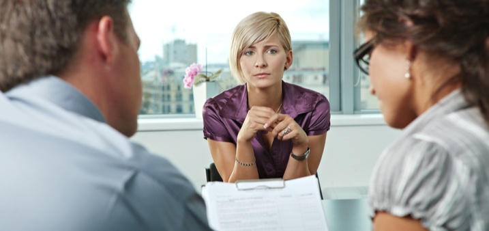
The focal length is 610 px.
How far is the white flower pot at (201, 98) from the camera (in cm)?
440.6
